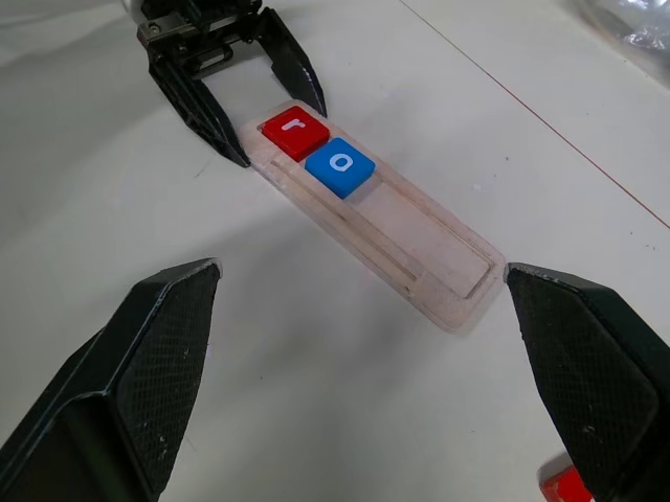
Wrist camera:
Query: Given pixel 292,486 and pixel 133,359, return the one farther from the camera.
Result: Pixel 292,486
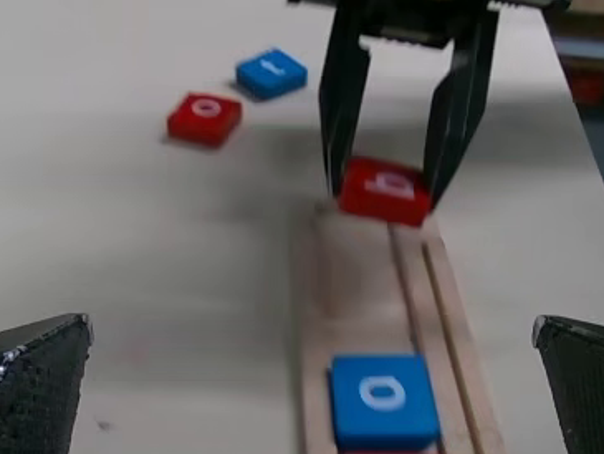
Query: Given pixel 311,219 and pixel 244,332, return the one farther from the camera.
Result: Pixel 311,219
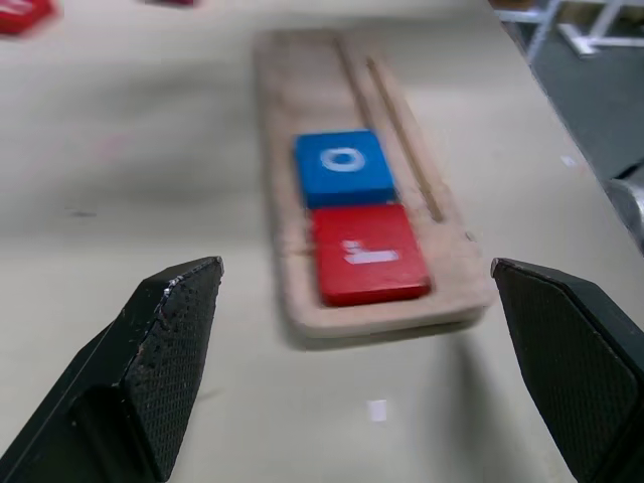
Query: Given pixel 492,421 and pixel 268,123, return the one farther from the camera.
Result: Pixel 268,123
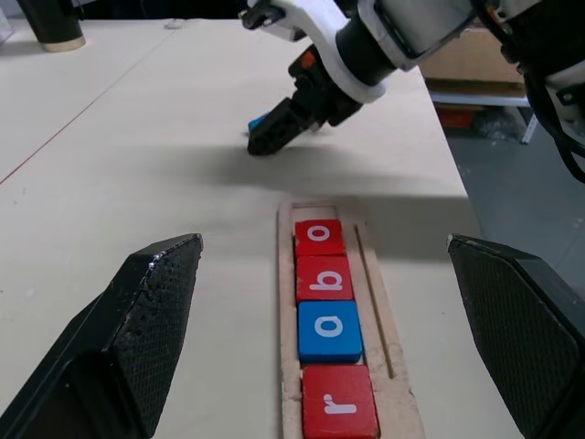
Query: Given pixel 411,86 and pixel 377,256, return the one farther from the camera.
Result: Pixel 411,86
